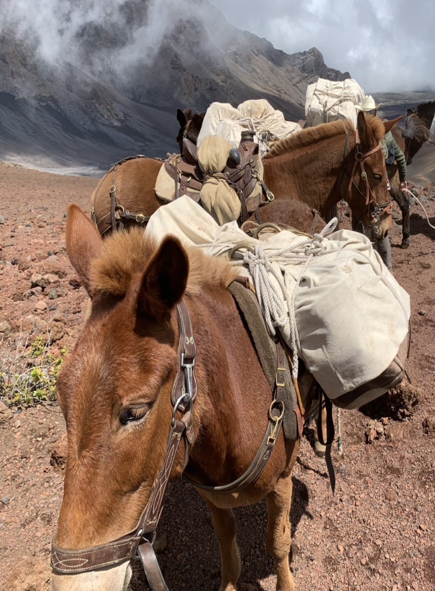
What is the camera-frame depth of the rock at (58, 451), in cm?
285.7
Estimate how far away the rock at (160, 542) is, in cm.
255.5
